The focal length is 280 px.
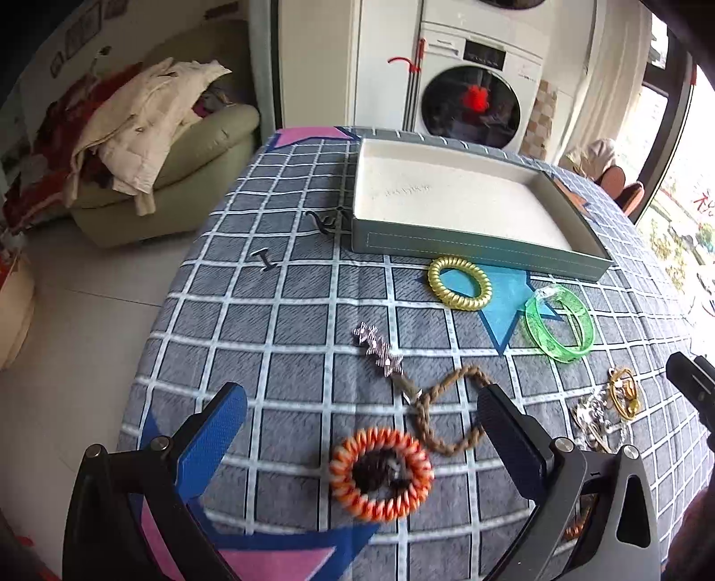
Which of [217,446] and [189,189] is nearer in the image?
[217,446]

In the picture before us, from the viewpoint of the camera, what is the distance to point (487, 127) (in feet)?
3.357

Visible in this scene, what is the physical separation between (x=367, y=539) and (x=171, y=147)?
3.480ft

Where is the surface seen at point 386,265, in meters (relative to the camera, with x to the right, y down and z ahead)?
(0.021, -0.033, 0.226)

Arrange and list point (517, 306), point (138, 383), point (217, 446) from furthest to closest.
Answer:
point (517, 306) → point (138, 383) → point (217, 446)

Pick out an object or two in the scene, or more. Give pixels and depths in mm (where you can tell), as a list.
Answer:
- brown braided band (447,416)
- empty teal tray (474,244): 214 mm
- orange coil hair tie (381,478)
- silver star clip (380,351): 175 mm

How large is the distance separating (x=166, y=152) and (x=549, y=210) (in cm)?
103.2

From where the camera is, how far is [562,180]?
0.404 m

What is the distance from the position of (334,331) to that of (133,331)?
1017mm

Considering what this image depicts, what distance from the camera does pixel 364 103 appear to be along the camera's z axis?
3.499 ft

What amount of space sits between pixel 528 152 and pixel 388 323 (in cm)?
153.3

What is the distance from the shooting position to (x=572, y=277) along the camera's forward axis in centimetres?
23.5

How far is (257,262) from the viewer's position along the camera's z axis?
0.743 feet

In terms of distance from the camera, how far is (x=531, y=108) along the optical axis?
35.46 inches

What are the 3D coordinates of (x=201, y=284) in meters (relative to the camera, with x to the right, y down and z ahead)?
(-0.136, -0.018, 0.208)

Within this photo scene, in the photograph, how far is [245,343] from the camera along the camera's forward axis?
18.0 centimetres

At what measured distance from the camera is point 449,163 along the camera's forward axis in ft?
1.141

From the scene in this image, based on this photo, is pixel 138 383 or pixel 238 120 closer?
pixel 138 383
